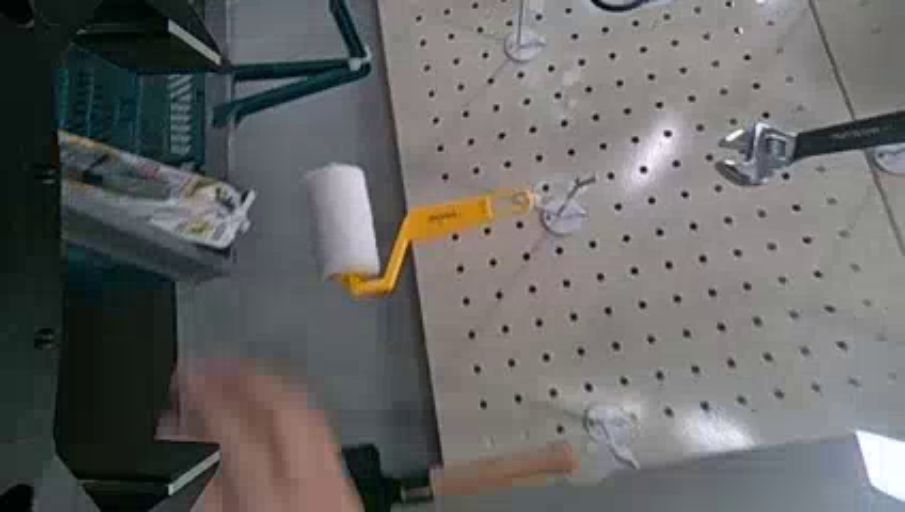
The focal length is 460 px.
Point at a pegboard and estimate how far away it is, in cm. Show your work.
Position in the image: (703, 314)
Edges: (417, 246), (874, 186)
Apparent size = √((874 - 417)² + (246 - 186)²) = 461 px
Actual size ≈ 39.2 cm
Distance = focal length · actual size / apparent size = 460 · 39.2 / 461 = 39.1 cm
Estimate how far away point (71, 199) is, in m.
0.195
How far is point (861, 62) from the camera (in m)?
0.408
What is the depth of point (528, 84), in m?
0.436
